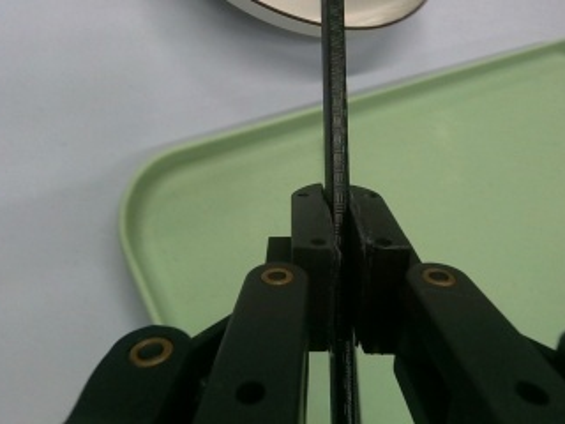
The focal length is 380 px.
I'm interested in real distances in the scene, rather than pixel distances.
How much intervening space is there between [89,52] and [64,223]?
0.274ft

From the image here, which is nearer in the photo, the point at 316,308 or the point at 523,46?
the point at 316,308

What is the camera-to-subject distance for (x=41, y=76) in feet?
0.558

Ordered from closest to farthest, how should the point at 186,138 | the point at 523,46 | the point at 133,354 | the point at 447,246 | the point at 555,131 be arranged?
the point at 133,354, the point at 186,138, the point at 447,246, the point at 555,131, the point at 523,46

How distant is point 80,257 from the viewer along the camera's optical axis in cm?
15.2

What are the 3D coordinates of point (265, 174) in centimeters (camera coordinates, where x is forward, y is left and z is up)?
(18.3, 0.8, 1.8)

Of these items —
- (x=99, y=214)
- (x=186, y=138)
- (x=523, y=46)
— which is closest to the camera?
(x=99, y=214)

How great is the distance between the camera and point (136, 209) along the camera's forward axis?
15.7 cm

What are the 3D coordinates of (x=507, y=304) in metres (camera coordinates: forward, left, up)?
(0.206, -0.124, -0.051)

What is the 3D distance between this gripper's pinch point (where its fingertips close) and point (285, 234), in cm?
6.7

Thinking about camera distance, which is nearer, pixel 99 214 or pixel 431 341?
pixel 431 341

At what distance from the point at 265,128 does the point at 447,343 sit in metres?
0.142

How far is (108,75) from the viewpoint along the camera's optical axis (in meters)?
0.180

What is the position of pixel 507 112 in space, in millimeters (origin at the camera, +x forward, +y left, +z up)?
(258, -155, 69)

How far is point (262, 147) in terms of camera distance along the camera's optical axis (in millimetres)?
186

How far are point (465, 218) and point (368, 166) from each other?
2.58 inches

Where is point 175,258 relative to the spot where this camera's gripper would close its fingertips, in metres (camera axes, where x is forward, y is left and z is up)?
(0.047, 0.057, -0.017)

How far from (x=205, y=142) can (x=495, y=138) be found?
189 mm

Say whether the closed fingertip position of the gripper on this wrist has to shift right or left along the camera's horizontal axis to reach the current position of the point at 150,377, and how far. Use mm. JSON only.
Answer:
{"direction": "left", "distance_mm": 32}

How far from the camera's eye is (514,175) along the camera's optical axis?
24.0 centimetres

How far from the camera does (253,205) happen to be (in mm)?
176

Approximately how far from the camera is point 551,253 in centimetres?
23.0

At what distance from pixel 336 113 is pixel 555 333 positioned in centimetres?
20.3

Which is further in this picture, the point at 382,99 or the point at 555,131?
the point at 555,131

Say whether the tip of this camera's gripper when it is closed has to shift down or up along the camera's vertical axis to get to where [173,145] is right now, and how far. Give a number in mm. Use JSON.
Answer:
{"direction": "up", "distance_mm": 33}

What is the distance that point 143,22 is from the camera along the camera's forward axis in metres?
0.195

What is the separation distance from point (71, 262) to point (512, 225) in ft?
0.766
